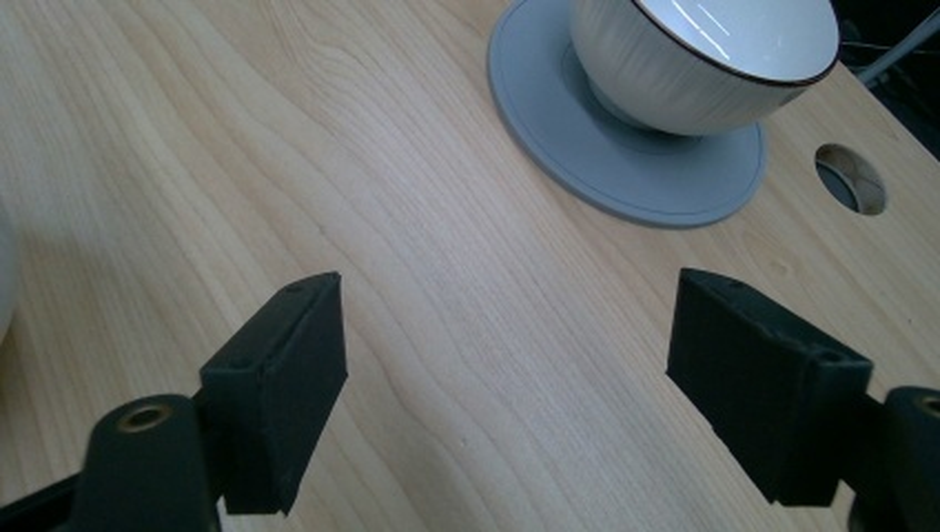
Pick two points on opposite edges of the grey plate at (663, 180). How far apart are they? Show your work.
Physical size: about 14.8 cm
Edge pixels: (491, 45), (740, 207)
Size in pixels = sqrt((740 - 491)^2 + (207 - 45)^2) = 297 px
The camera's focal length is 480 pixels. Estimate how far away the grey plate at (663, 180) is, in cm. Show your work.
Depth = focal length * physical size / size in pixels = 480 * 14.8 / 297 = 23.9 cm
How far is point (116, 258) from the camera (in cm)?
15.8
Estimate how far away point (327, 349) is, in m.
0.087
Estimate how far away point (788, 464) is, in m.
0.069
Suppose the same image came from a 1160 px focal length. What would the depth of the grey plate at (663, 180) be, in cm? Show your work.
Depth = focal length * physical size / size in pixels = 1160 * 14.8 / 297 = 57.8 cm
